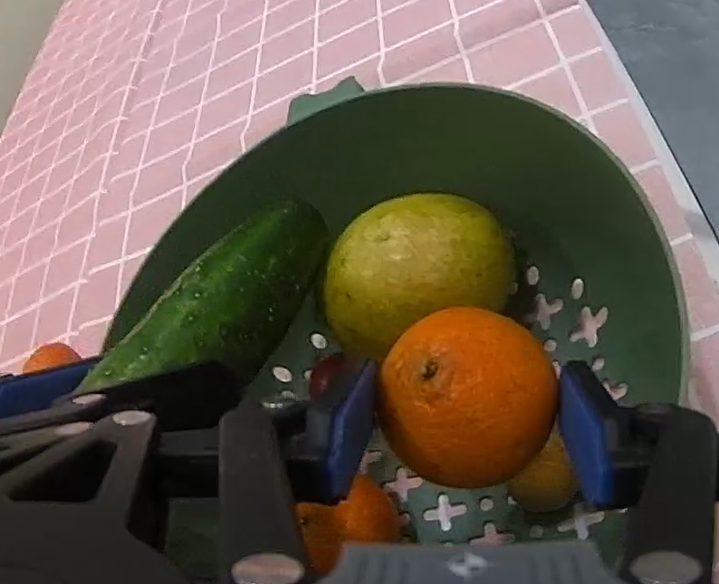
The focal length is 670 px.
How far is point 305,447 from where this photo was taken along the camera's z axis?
0.330 ft

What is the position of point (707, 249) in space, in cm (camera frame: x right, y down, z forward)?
(12.6, -1.4, 22.4)

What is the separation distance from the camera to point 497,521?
0.218m

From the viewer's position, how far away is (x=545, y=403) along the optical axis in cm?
12.9

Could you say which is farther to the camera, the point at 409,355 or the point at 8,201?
the point at 8,201

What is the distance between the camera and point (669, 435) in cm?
8.6

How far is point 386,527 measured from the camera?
215 millimetres

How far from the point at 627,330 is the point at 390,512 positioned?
98 millimetres

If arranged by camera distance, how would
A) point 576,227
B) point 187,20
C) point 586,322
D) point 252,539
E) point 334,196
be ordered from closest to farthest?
point 252,539, point 576,227, point 586,322, point 334,196, point 187,20

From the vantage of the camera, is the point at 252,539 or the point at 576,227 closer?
the point at 252,539

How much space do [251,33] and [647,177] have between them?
0.333 m

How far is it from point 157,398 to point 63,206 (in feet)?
1.308

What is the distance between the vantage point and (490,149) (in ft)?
0.696

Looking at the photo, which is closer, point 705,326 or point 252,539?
point 252,539

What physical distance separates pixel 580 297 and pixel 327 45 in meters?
0.262

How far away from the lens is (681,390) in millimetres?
131

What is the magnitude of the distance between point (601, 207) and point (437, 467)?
0.311 feet

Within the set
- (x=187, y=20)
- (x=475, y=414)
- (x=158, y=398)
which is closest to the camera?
(x=475, y=414)

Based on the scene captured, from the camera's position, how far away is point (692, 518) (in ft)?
0.212

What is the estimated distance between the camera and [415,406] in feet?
0.430

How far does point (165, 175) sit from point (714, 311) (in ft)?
1.130

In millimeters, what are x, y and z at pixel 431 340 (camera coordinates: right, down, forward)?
(14, 10, 137)

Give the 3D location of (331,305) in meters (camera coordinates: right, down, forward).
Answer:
(-0.009, 0.005, 0.230)
